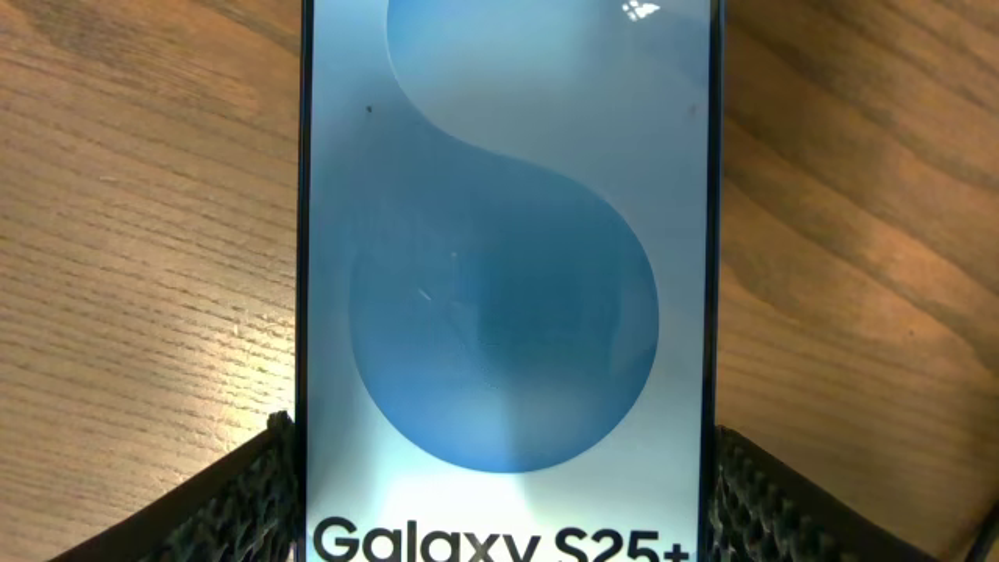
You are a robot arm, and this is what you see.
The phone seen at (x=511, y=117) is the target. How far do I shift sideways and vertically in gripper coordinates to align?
Right by 2 mm and up by 60 mm.
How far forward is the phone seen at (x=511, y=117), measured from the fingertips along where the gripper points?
11 mm.
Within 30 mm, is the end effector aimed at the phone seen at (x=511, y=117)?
No.
